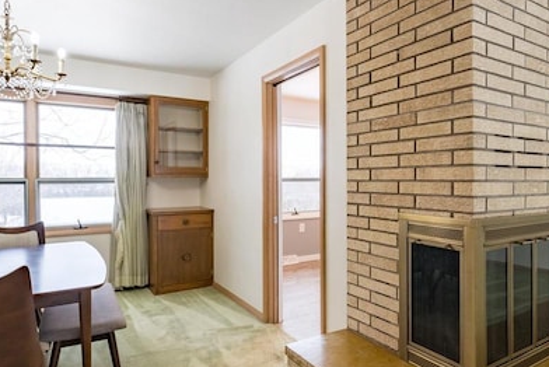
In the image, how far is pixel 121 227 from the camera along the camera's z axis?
4768 millimetres

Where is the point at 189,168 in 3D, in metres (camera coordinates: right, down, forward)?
(-1.01, -0.18, 4.97)

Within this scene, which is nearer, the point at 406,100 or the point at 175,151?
the point at 406,100

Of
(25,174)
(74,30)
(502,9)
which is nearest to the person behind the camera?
(502,9)

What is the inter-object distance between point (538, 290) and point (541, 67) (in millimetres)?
1187

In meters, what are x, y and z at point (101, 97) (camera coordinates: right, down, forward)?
(-1.97, -1.00, 4.80)

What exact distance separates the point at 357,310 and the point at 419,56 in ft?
4.99

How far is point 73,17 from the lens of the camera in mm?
3235

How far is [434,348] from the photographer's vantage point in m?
1.86

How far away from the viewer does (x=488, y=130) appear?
1.69 m

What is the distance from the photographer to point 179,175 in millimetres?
4891

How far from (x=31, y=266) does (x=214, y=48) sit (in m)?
2.41

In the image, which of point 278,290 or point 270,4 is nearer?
point 270,4

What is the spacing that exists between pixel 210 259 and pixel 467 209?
3653mm

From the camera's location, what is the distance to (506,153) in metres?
1.77

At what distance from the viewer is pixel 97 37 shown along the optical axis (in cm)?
367

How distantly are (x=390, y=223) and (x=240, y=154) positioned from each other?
7.48 ft

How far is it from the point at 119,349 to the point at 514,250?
2853mm

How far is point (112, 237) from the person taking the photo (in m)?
4.84

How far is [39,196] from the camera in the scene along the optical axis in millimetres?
4592

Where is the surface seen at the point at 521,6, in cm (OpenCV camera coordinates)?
(126, -90, 184)

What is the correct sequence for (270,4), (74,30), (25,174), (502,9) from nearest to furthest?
(502,9), (270,4), (74,30), (25,174)

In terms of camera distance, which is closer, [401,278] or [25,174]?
[401,278]
